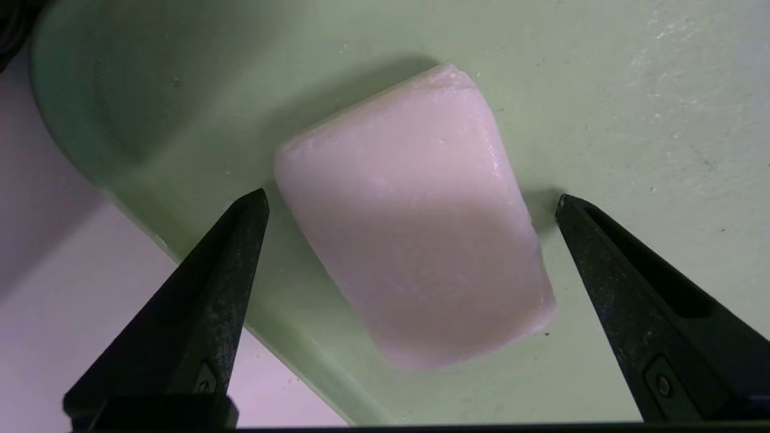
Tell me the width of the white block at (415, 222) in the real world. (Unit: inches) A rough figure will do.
2 inches wide.
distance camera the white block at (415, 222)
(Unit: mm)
Roughly 102 millimeters from the viewpoint.
